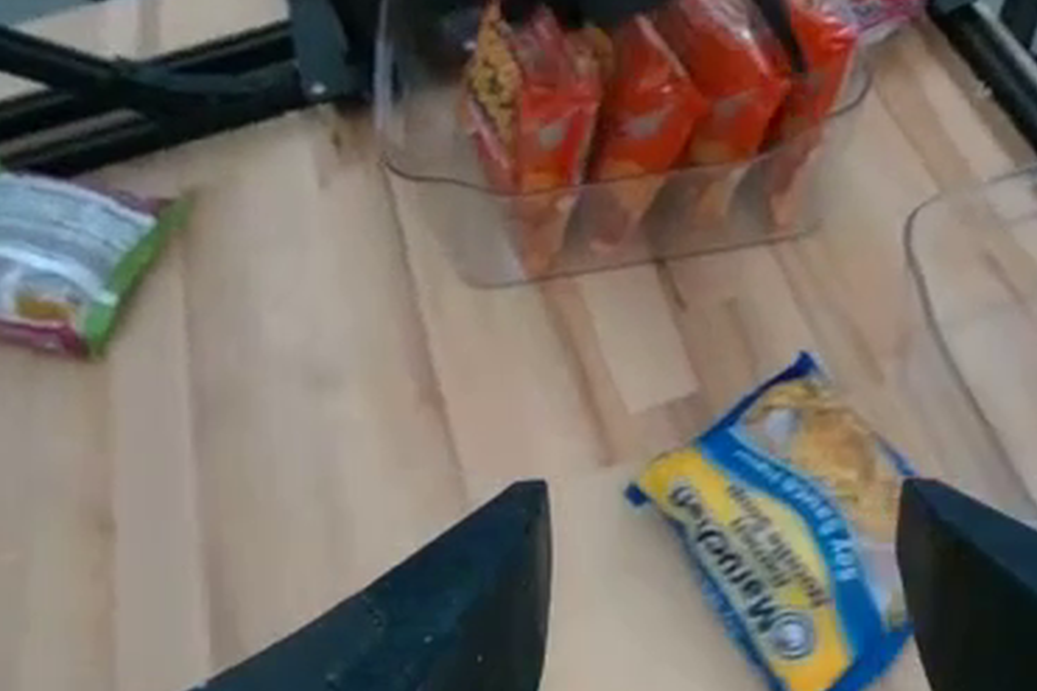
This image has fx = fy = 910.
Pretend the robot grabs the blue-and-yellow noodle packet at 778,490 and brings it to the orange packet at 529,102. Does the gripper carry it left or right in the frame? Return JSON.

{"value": "left"}

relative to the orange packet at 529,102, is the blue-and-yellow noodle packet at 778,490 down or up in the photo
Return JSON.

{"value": "down"}

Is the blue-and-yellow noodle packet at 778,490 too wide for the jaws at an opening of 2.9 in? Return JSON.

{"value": true}

